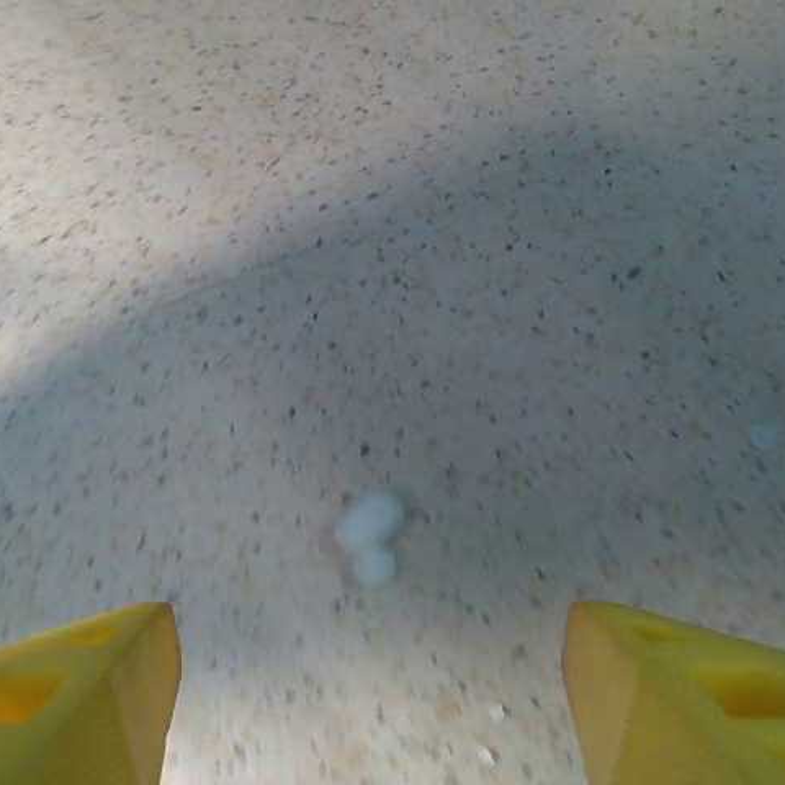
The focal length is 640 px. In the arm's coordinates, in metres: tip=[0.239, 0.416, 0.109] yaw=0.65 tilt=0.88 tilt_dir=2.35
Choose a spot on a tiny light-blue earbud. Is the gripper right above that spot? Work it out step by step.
Tiny light-blue earbud: at (367, 538)
Where the gripper would land: (419, 655)
Gap right in the image: about -0.014 m
Gap up in the image: about 0.032 m
Image right, in the arm's axes = (cos(yaw), sin(yaw)) = (cos(0.65), sin(0.65)) = (0.796, 0.605)
Image up, in the arm's axes = (-sin(yaw), cos(yaw)) = (-0.605, 0.796)
Move = gap right * image right + gap up * image up = -0.014 * (0.796, 0.605) + 0.032 * (-0.605, 0.796) = (-0.031, 0.017) m
Goal = tip + move = (0.239, 0.416) + (-0.031, 0.017) = (0.208, 0.433) m
Distance to move = sqrt((-0.031)^2 + 0.017^2) = 0.035 m
Lined up (within 0.02 m)? 0.035 >= 0.02, so no
